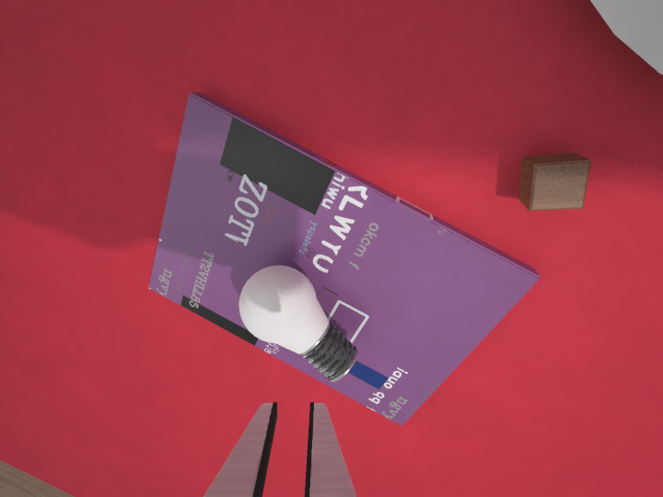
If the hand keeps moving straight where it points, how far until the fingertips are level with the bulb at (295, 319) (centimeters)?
6.4 centimeters
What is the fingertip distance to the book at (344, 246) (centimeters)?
9.9 centimeters
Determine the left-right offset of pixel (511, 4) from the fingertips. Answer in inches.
right by 3.5 inches
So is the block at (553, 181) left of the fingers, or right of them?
right
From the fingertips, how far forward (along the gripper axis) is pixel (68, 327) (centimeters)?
18.7 centimeters
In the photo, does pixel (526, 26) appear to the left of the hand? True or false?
false
